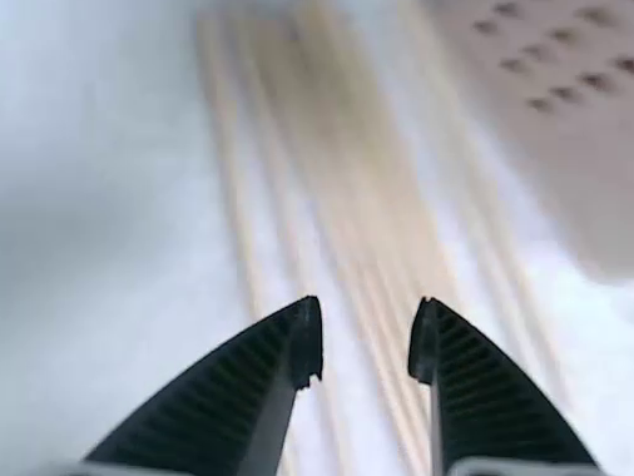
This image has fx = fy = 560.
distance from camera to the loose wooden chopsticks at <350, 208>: 0.216 meters.
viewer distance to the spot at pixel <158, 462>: 0.086 meters.
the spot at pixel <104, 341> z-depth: 0.204 meters.
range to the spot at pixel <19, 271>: 0.200 meters.
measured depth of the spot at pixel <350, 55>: 0.216 meters.
